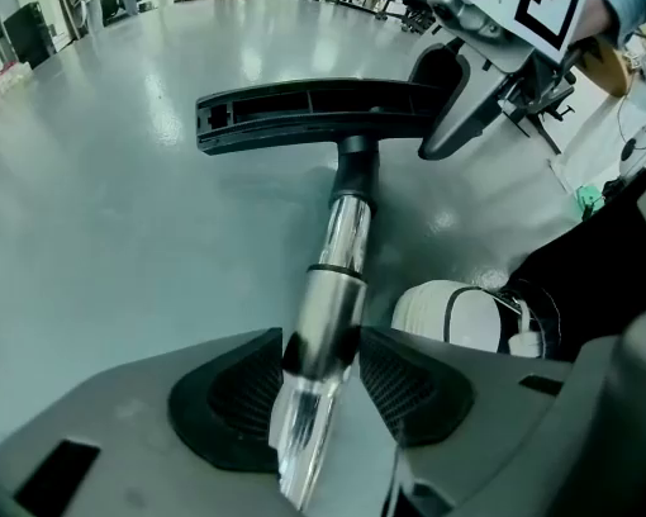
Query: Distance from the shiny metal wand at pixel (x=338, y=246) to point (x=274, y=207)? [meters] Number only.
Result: 0.089
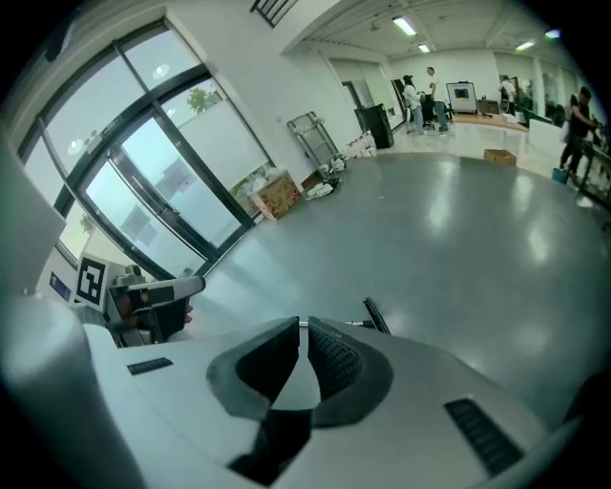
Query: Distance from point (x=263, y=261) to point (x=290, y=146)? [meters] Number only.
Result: 1.830
